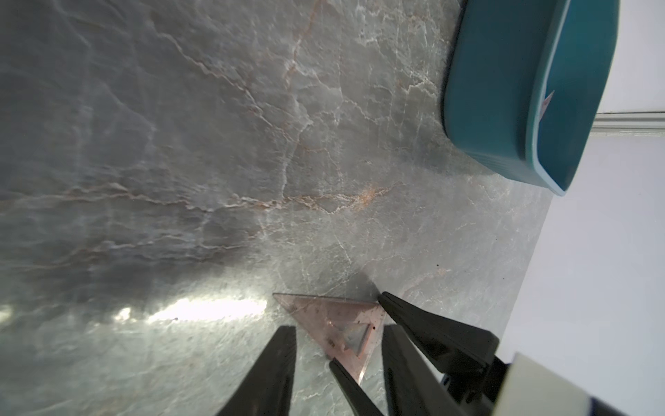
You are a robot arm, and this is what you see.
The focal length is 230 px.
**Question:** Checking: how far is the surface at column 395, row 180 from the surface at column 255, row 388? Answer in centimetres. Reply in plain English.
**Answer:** The surface at column 395, row 180 and the surface at column 255, row 388 sit about 14.6 cm from each other.

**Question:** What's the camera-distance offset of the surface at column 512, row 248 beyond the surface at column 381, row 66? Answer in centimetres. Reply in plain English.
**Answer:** How much farther the surface at column 512, row 248 is than the surface at column 381, row 66 from the camera: 30.9 cm.

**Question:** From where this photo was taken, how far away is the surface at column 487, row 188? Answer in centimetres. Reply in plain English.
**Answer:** The surface at column 487, row 188 has a depth from the camera of 29.6 cm.

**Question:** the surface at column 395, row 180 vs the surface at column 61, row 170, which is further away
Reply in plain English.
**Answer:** Measured from the camera, the farther of the surface at column 395, row 180 and the surface at column 61, row 170 is the surface at column 395, row 180.

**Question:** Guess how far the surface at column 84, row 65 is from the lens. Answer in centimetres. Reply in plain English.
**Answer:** The surface at column 84, row 65 lies at roughly 7.0 cm from the camera.

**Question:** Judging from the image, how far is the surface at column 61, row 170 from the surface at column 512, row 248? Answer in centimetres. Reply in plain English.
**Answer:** The straight-line distance between the surface at column 61, row 170 and the surface at column 512, row 248 is 57.9 cm.

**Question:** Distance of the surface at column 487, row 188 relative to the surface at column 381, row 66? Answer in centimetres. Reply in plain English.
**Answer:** In the real scene, the surface at column 381, row 66 and the surface at column 487, row 188 are separated by 23.4 cm, point to point.

